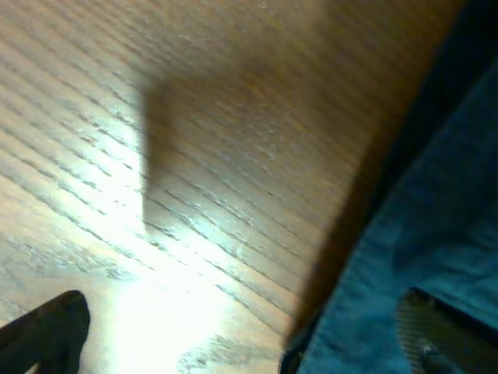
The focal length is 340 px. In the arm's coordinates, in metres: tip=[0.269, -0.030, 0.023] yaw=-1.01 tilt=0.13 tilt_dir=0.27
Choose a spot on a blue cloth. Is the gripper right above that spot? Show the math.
Blue cloth: at (467, 237)
Going straight down, the gripper lands at: (237, 245)
Gap right in the picture: about 0.088 m
Gap up in the picture: about 0.004 m
Picture right, in the arm's axes = (cos(yaw), sin(yaw)) = (cos(-1.01), sin(-1.01)) = (0.532, -0.847)
Picture up, in the arm's axes = (-sin(yaw), cos(yaw)) = (0.847, 0.532)
Move = gap right * picture right + gap up * picture up = 0.088 * (0.532, -0.847) + 0.004 * (0.847, 0.532) = (0.050, -0.072) m
Goal = tip + move = (0.269, -0.030) + (0.050, -0.072) = (0.319, -0.102) m
Distance to move = sqrt(0.050^2 + (-0.072)^2) = 0.088 m
Lined up (within 0.02 m)? 0.088 >= 0.02, so no
